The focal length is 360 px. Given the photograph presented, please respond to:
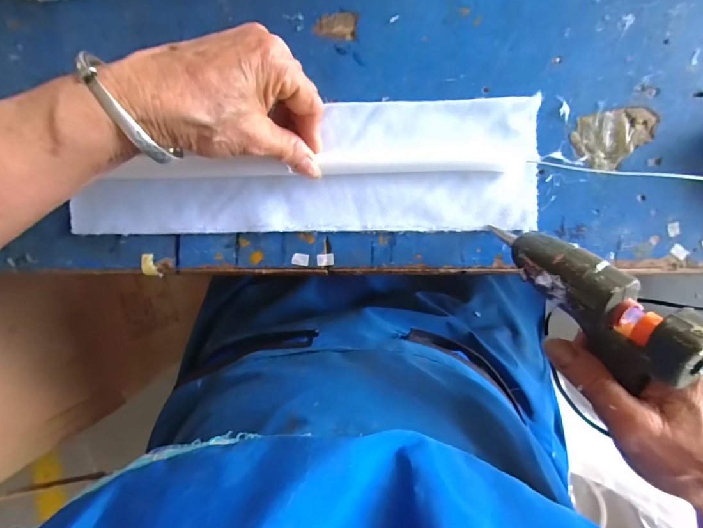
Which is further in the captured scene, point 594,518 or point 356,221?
point 594,518

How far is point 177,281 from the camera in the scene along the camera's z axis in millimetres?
744

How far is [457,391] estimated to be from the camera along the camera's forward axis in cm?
25.1

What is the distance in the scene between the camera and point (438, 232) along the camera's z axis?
26.5cm

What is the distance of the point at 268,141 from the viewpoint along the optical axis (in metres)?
0.21

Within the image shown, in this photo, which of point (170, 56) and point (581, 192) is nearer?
point (170, 56)

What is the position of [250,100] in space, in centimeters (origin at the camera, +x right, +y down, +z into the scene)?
(-5.3, -8.5, 19.4)

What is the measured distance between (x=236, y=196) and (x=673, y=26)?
0.33 metres

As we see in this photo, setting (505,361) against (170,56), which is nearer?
(170,56)

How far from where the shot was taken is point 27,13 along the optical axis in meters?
0.27

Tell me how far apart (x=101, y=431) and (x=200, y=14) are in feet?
1.60

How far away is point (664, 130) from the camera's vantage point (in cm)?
25.2

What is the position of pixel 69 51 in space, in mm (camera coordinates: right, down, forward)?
(-205, -155, 276)

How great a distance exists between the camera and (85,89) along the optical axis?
16.7cm

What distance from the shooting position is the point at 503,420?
0.26 m

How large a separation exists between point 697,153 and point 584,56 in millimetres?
106

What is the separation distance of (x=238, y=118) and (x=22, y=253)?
0.705 ft

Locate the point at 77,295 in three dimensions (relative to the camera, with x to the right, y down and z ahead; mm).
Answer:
(-364, 42, 491)

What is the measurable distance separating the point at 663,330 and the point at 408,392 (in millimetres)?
137

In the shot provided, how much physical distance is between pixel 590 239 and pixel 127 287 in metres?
0.65

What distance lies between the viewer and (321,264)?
0.27 meters

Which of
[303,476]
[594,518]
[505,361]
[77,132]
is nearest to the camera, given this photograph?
[303,476]

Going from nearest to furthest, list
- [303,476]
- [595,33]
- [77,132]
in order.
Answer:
[303,476] < [77,132] < [595,33]
